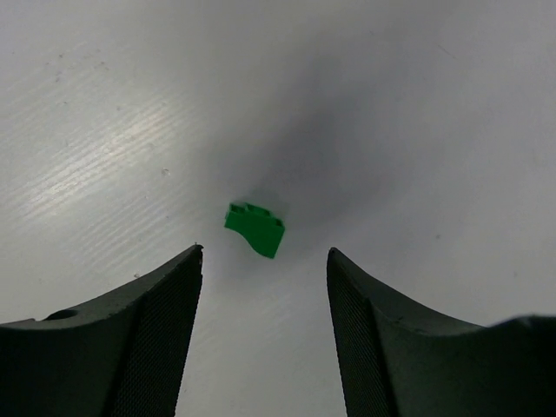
- What is the distance between the camera and the white bench located at (417, 104)?
- The range from the camera to the white bench located at (417, 104) is 18.7 centimeters.
- What is the distance between the camera and pixel (237, 344)?
- The range from the camera to pixel (237, 344) is 21.7 centimeters.
- What is the distance between the camera and pixel (228, 325)?
- The range from the camera to pixel (228, 325) is 21.2 centimeters.
- What is the distance between the camera and pixel (260, 384)?
- The range from the camera to pixel (260, 384) is 22.9 centimeters.
- What is the distance between the camera and pixel (490, 252)?
- The range from the camera to pixel (490, 252) is 22.1 centimeters.
- What is the distance between the camera and pixel (439, 280)?
- The range from the camera to pixel (439, 280) is 22.2 centimeters.
- Any idea how far pixel (221, 182) is from the white bench located at (417, 104)?
- The straight-line distance between pixel (221, 182) and the white bench located at (417, 104) is 11.7 centimeters.
- Depth estimate for pixel (221, 182), please.
- Pixel (221, 182) sits 18.6 centimeters from the camera.
